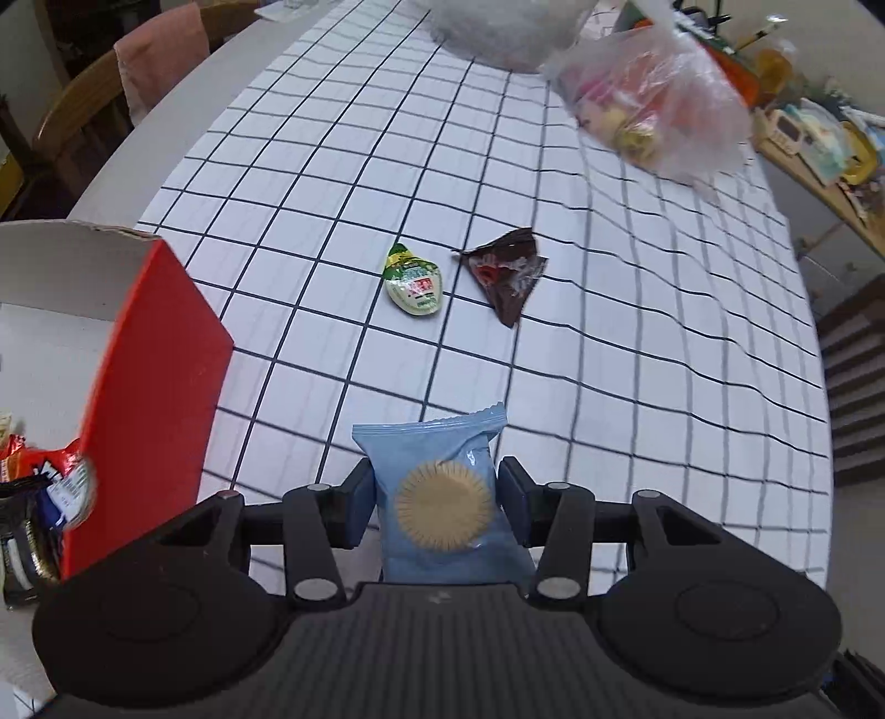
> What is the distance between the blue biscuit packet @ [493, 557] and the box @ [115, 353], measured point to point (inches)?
6.2
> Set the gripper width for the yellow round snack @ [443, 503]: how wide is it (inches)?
1.3
